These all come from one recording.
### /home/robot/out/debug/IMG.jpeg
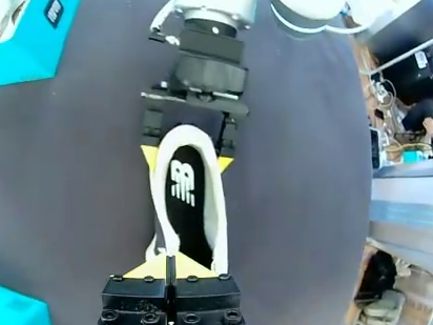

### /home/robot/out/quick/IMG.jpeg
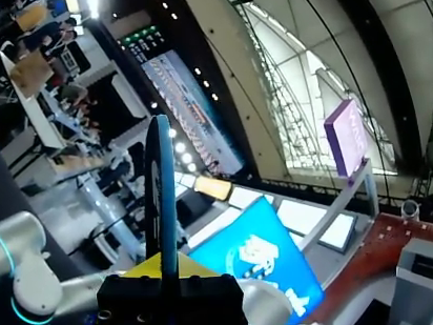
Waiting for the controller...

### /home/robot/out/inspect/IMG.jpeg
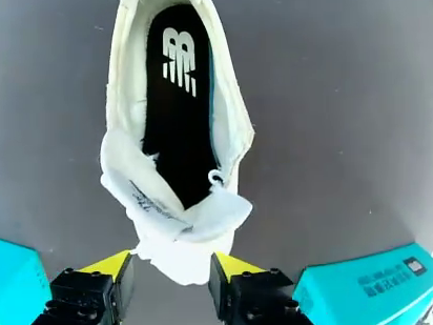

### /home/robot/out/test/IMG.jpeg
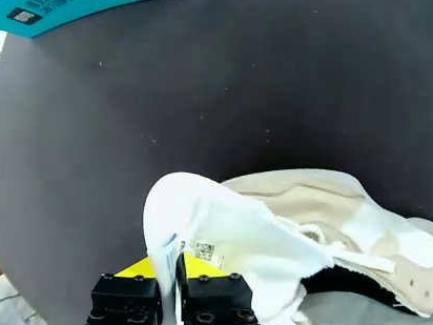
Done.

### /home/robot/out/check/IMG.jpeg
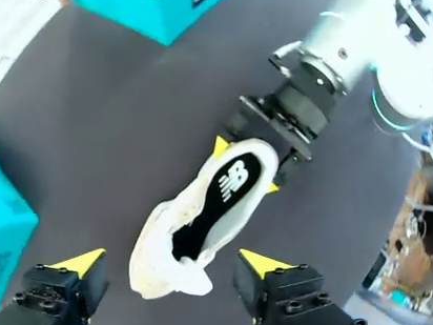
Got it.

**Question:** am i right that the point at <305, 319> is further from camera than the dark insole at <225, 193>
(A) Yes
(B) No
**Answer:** (B) No

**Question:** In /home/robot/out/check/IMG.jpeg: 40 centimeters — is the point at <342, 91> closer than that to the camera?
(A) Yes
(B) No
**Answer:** (A) Yes

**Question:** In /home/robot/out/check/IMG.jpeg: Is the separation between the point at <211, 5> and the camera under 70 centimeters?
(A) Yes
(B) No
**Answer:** (A) Yes

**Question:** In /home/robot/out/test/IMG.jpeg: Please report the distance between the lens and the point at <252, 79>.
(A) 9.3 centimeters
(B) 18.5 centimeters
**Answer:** (B) 18.5 centimeters

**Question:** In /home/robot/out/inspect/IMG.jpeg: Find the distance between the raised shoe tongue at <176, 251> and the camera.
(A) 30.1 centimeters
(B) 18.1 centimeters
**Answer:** (B) 18.1 centimeters

